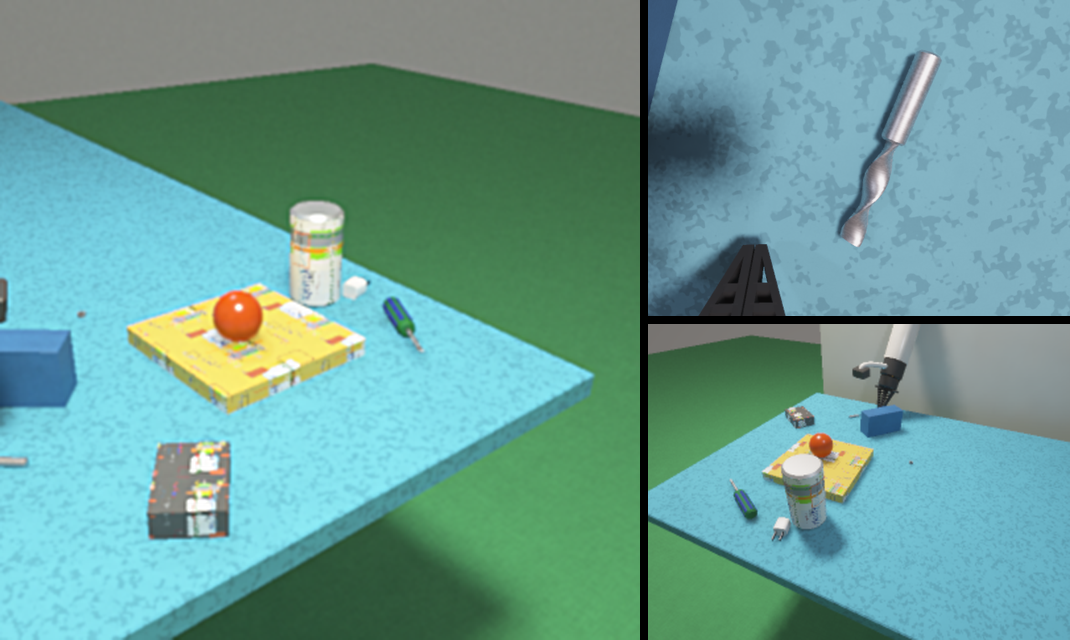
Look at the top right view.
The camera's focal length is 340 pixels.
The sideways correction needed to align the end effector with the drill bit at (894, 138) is 5 cm right.
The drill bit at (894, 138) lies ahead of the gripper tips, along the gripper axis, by 2 cm.
